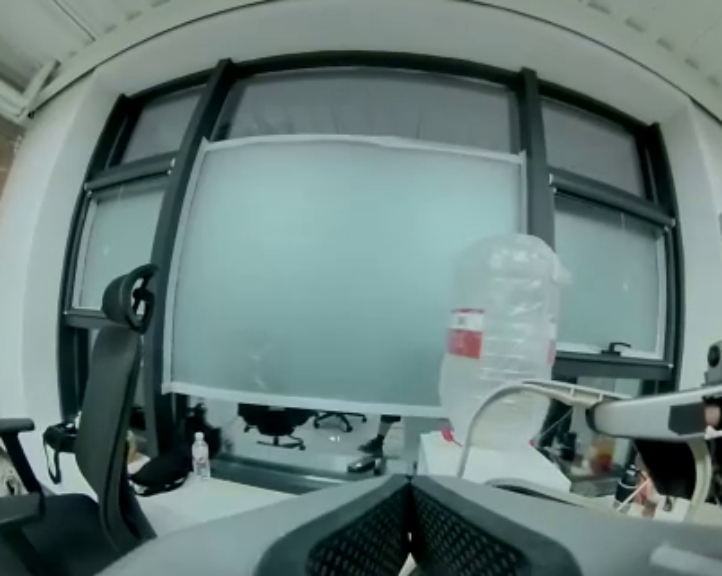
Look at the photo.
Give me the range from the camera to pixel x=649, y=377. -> 79.5 cm or so.
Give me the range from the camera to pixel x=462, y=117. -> 122.4 cm or so.
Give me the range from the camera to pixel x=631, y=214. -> 95.7 cm or so.
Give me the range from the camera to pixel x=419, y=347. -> 107.0 cm or so.
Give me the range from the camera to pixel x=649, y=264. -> 92.6 cm or so.
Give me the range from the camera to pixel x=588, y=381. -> 86.3 cm or so.
